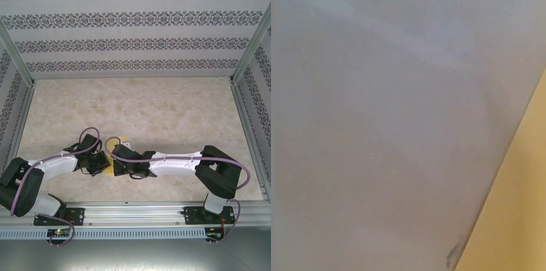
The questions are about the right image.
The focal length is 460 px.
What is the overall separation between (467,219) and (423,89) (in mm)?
25

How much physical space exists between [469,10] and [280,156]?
32 millimetres

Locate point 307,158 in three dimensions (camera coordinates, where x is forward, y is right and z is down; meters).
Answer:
(0.063, -0.014, 0.003)

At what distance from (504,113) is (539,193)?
19mm

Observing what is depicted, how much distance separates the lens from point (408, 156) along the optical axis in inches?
2.71

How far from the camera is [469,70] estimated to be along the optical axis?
0.223 ft

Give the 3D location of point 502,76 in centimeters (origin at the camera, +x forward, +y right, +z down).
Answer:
(7.0, 1.4, -0.9)

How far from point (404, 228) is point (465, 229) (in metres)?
0.012

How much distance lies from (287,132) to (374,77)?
0.013 m

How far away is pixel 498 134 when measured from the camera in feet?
0.243

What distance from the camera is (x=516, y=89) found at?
7.2cm

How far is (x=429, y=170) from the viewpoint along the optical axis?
0.234 feet

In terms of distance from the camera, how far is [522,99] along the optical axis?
0.073m

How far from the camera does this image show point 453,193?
75mm

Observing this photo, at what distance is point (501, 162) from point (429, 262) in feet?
0.070

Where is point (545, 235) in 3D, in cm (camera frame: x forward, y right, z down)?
(8.6, 2.7, 2.0)

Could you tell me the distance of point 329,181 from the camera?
6.6 cm

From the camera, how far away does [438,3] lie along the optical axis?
0.205 feet
